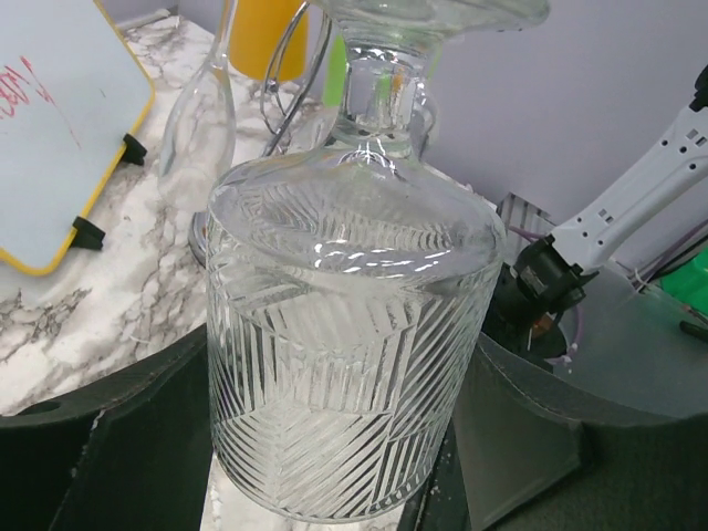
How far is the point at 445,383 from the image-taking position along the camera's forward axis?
3.74 inches

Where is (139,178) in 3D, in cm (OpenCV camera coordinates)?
(-27.4, -11.6, 54.2)

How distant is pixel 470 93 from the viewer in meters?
0.751

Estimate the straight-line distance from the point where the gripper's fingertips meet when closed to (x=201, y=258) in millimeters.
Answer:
382

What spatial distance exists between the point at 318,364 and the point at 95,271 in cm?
44.8

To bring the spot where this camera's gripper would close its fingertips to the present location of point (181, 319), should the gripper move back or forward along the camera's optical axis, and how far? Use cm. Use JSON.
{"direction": "forward", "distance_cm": 30.0}

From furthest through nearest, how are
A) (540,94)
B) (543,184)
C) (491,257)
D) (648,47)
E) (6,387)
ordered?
(543,184) > (540,94) > (648,47) > (6,387) > (491,257)

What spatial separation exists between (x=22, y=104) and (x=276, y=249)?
1.550 feet

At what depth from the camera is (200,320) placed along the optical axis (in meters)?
0.456

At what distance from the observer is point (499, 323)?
59.8 cm

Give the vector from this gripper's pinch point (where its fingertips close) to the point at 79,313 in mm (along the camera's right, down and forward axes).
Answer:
(-262, 22, 265)

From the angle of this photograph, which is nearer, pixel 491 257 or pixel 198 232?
pixel 491 257

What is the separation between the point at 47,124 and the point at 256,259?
0.477 meters

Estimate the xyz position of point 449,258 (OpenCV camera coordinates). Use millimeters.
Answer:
(17, -2, 81)

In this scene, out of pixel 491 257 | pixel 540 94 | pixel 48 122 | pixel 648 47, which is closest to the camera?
pixel 491 257

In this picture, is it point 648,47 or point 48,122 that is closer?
point 48,122

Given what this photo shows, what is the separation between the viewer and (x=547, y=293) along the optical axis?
1.727ft

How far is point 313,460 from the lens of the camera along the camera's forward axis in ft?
0.299

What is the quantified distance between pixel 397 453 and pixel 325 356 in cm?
3.0

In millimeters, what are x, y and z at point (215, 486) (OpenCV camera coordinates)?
(-122, 184, 367)

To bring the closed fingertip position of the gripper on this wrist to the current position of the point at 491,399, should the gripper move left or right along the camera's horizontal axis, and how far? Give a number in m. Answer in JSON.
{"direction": "right", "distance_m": 0.036}

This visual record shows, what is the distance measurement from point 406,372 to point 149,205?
519mm

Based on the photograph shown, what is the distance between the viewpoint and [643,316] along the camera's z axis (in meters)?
0.760

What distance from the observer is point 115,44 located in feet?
1.792

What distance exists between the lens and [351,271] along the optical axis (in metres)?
0.076

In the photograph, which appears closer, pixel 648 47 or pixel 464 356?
pixel 464 356

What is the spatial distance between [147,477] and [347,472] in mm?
41
